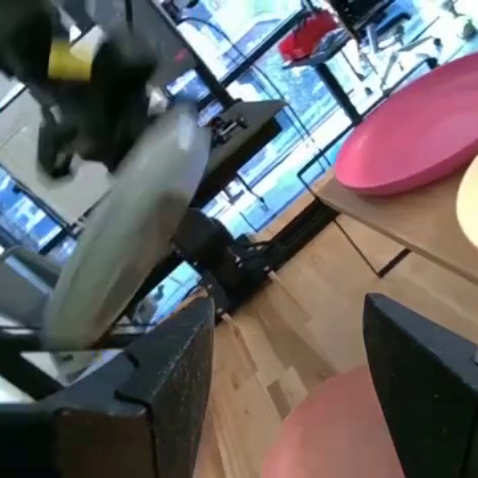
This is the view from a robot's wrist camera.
For the next grasp on the pink plate @ (424, 133), shift left or shift right? Use a full sentence.

To line up with the pink plate @ (424, 133), the gripper must shift right.

Tell me how much farther the gripper must advance to line up with the pink plate @ (424, 133). Roughly is fine. Use a full sentence.

The fingertips would draw level with the pink plate @ (424, 133) after a forward move of 0.35 m.

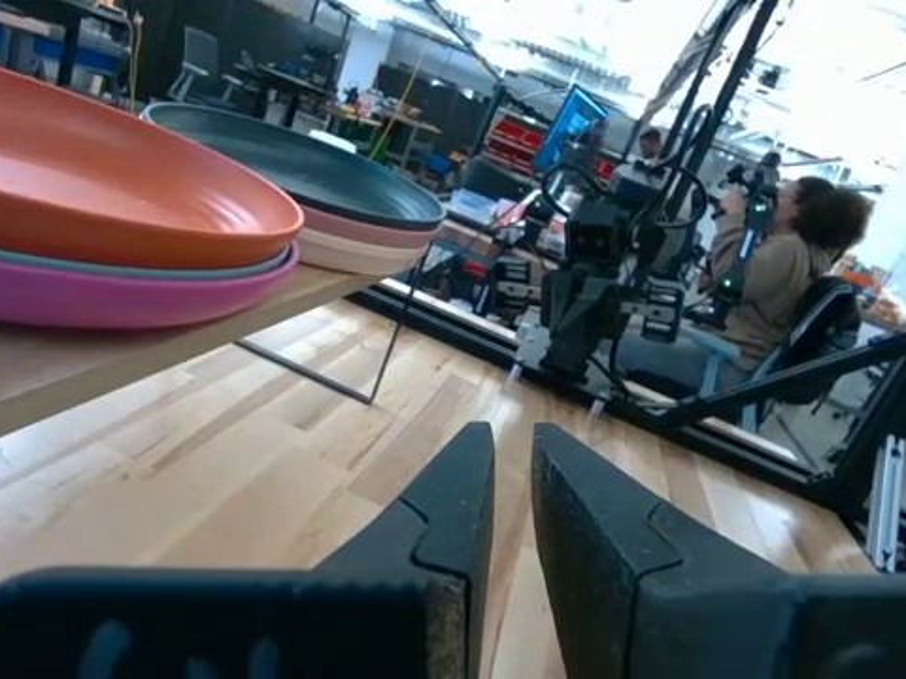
For the next grasp on the orange plate @ (2, 166), shift left or shift right? Use a full sentence.

To line up with the orange plate @ (2, 166), the gripper must shift left.

Tell me how much farther the gripper must advance to line up with the pink plate @ (29, 295). Roughly is fine. Use a full sentence.

The fingertips would draw level with the pink plate @ (29, 295) after a forward move of 0.06 m.

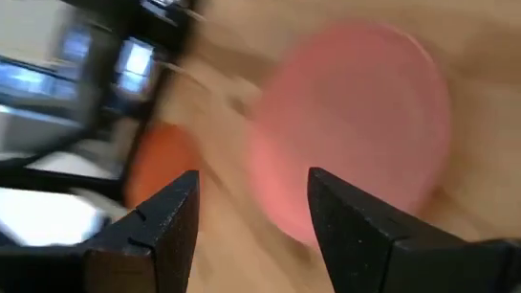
For the next grasp on the pink plate @ (351, 118), shift left or shift right? Use a full sentence.

To line up with the pink plate @ (351, 118), the gripper must shift right.

Tell me how much farther the gripper must advance to line up with the pink plate @ (351, 118). Roughly is fine. Use a full sentence.

The fingertips would draw level with the pink plate @ (351, 118) after a forward move of 0.17 m.

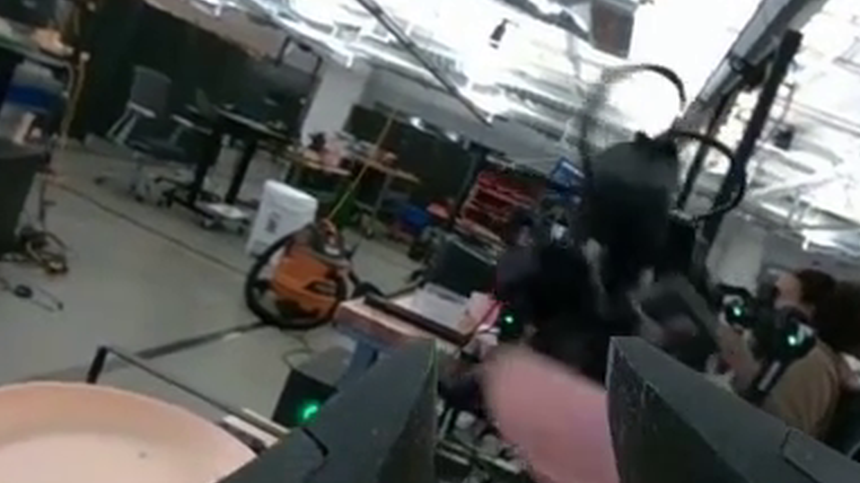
For the next grasp on the light pink plate @ (41, 448), shift left or shift right? Use a full sentence.

To line up with the light pink plate @ (41, 448), the gripper must shift left.

Tell me how much farther the gripper must advance to line up with the light pink plate @ (41, 448). Roughly is fine. Use a full sentence.

The fingertips would draw level with the light pink plate @ (41, 448) after a forward move of 0.27 m.

